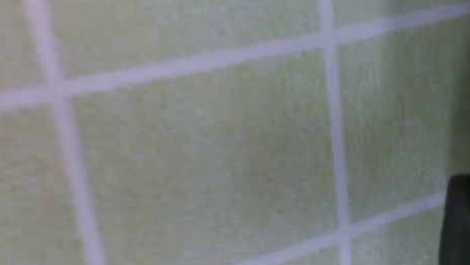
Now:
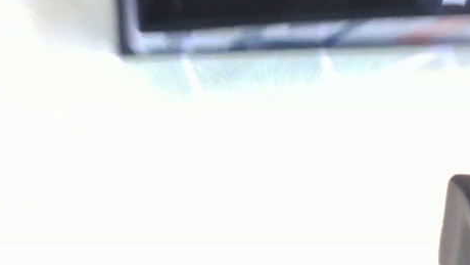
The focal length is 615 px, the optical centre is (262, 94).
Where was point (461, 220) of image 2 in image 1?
on the gripper
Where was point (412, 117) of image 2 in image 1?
out of view
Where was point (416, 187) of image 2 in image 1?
out of view
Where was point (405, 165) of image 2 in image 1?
out of view
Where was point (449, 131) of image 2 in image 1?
out of view
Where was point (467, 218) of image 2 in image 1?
on the gripper
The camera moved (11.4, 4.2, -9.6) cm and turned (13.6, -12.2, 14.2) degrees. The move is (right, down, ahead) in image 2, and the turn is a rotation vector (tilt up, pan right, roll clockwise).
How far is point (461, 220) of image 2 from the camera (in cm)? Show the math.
Same point in image 1: it moves with the camera, so can't triangulate
Depth by eye ≈ 10.3 cm
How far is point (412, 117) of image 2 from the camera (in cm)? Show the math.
Same point in image 1: out of view, so can't triangulate
Depth by eye ≈ 25.8 cm
